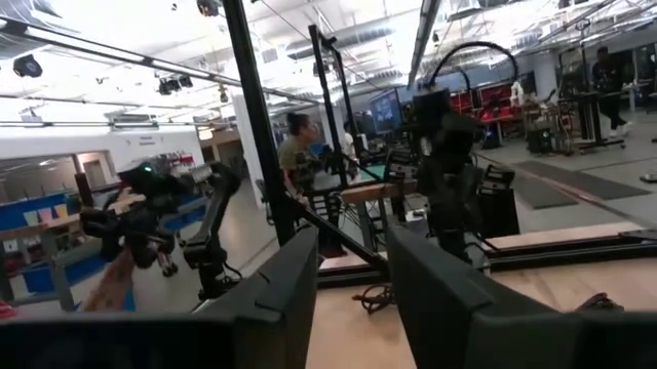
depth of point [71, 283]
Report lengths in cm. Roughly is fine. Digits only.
284
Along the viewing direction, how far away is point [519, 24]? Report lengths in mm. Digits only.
4864
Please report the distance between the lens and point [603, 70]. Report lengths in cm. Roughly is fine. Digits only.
488
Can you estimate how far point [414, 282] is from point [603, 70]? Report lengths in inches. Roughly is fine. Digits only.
257
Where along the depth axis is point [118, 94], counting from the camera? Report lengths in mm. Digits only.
4920
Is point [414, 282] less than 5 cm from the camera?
no
